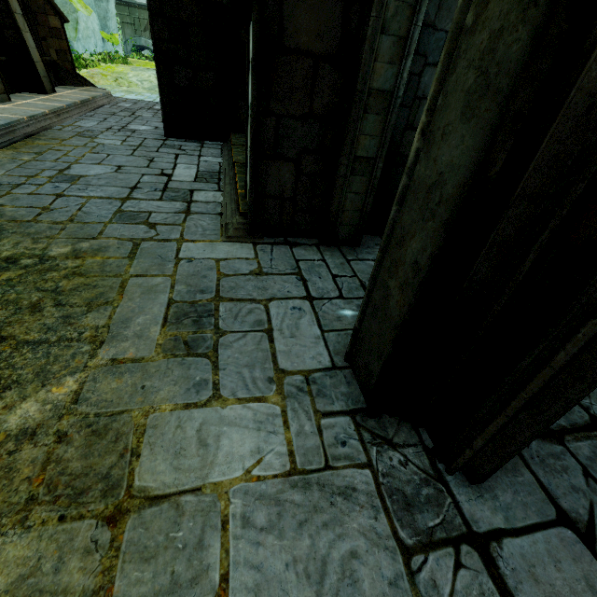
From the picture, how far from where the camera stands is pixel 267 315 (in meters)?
2.90

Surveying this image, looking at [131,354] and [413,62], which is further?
[413,62]

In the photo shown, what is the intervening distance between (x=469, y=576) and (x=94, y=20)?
2927cm

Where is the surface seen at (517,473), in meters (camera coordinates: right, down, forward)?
(1.45, 1.16, 1.97)

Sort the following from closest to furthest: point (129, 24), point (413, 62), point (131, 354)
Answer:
point (131, 354) → point (413, 62) → point (129, 24)

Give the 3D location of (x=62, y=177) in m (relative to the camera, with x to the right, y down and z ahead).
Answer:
(-3.99, -2.04, 5.05)

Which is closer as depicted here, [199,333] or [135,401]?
[135,401]

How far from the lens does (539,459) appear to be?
2078mm

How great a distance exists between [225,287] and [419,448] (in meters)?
2.28

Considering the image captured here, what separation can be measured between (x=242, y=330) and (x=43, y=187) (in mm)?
4418

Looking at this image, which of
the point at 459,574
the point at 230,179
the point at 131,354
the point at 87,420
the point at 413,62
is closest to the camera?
the point at 459,574

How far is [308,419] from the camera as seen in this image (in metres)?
2.10

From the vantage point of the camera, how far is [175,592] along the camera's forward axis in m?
1.35

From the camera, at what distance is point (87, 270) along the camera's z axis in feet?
10.2

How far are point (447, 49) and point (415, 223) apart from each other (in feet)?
2.46

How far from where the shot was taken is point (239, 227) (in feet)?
13.4

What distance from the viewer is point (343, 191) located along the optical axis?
12.4ft

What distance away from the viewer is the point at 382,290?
6.46 ft

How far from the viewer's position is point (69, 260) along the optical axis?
322cm

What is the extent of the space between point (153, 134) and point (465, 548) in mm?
10183

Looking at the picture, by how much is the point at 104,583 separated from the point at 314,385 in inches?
60.3

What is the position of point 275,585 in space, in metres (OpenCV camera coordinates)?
(-0.11, 1.35, 1.41)

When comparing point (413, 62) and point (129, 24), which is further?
point (129, 24)
